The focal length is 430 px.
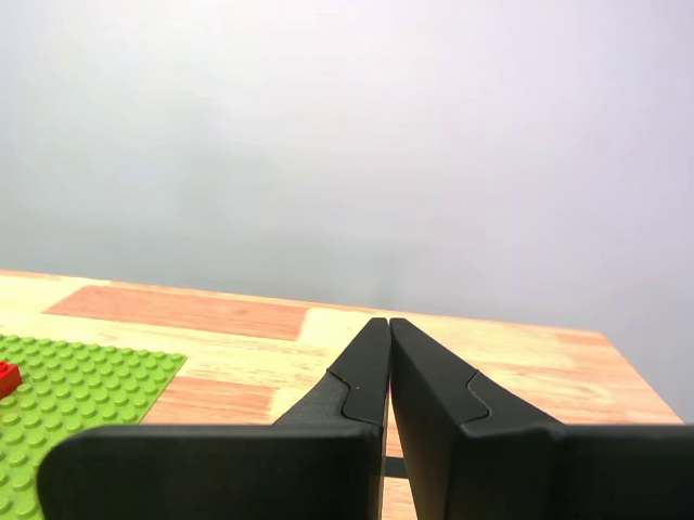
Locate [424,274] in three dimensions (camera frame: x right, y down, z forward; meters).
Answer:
(0.176, 0.037, 1.073)

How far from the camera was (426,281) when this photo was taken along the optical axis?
3.540 feet

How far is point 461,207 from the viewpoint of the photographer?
3.296ft

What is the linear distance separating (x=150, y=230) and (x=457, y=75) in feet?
2.711

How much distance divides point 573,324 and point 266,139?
88.2 cm

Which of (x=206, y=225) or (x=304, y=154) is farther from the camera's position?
(x=206, y=225)

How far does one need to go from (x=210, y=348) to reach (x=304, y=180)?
64.6 cm

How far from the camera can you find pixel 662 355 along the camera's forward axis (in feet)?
3.561

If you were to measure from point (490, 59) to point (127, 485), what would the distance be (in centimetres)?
100.9

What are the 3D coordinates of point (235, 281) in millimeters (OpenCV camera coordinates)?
(-310, 56, 1123)

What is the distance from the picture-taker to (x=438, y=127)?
94.6cm

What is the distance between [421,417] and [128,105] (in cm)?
112.3

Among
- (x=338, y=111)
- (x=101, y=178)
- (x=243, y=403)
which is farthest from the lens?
(x=101, y=178)

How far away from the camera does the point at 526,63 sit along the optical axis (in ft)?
2.908

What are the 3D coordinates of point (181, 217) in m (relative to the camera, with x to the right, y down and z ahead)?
(-0.433, -0.108, 1.071)

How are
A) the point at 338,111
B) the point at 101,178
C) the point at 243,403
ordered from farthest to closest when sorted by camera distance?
the point at 101,178 > the point at 338,111 > the point at 243,403

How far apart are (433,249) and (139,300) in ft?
2.316

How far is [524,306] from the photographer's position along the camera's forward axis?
107.7 centimetres

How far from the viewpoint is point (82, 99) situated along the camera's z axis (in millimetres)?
989

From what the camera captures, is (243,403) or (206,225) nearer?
(243,403)

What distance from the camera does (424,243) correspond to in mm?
1044

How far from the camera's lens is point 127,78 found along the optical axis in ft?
3.166

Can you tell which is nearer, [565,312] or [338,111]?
[338,111]
